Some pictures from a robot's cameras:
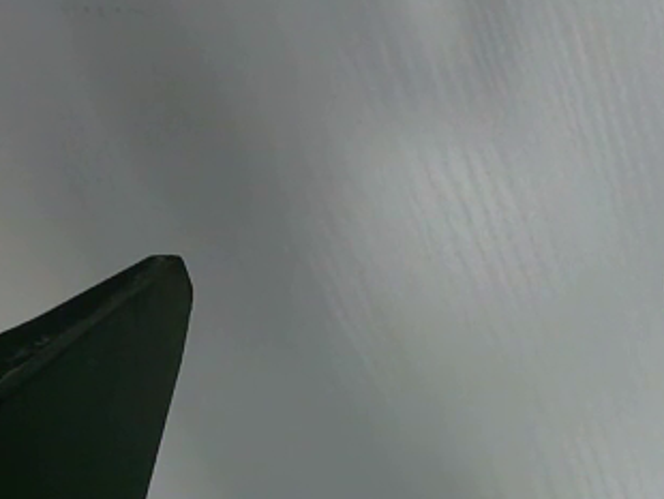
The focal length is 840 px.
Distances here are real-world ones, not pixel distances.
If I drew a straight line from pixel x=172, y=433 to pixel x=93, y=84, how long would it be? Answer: 11.5 centimeters
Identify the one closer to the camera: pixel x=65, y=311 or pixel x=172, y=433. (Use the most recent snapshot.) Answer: pixel x=65, y=311
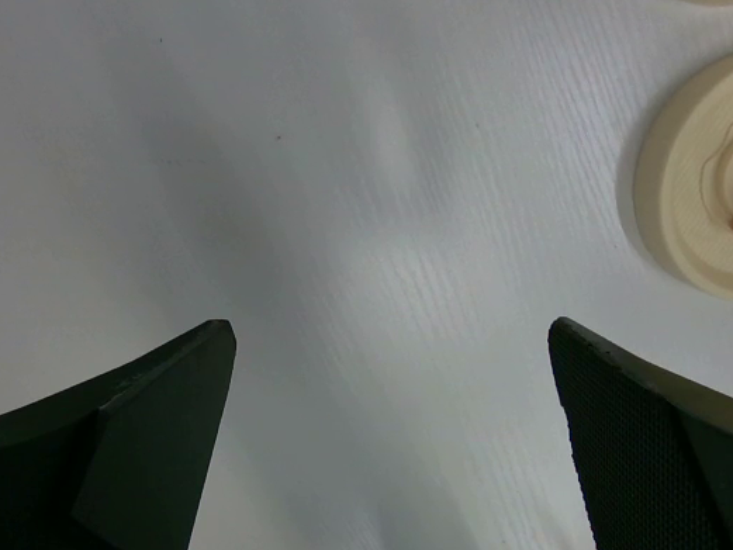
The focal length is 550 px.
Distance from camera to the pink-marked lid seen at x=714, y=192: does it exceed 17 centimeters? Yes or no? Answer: yes
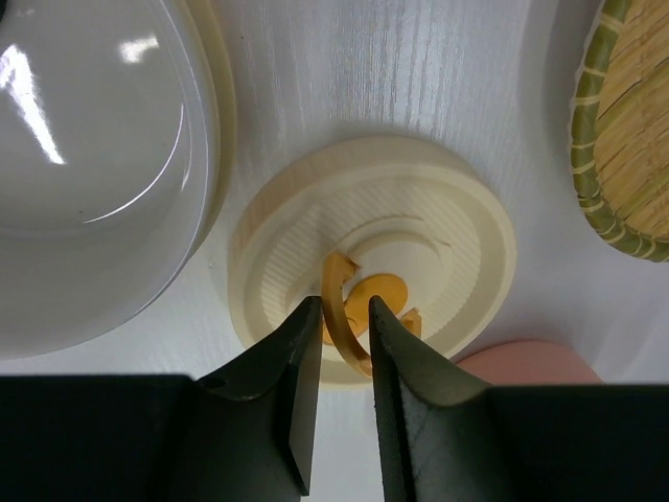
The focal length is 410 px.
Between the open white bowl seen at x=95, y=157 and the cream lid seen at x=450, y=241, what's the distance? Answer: 12.0 centimeters
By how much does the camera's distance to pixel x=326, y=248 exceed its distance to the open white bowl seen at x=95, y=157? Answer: 2.8 centimeters
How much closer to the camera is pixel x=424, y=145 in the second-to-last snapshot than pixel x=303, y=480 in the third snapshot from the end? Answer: 5.4 centimeters
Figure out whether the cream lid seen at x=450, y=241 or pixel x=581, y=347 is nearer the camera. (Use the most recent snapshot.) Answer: the cream lid seen at x=450, y=241
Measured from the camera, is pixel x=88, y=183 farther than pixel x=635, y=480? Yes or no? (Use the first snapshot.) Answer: no
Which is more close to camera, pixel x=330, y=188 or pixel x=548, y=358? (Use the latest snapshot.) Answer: pixel x=330, y=188
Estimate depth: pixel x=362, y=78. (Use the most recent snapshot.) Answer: 12.9 centimeters
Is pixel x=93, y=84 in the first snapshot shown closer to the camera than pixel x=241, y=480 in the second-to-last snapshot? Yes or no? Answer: yes
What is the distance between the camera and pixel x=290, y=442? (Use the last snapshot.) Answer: 6.5 centimeters
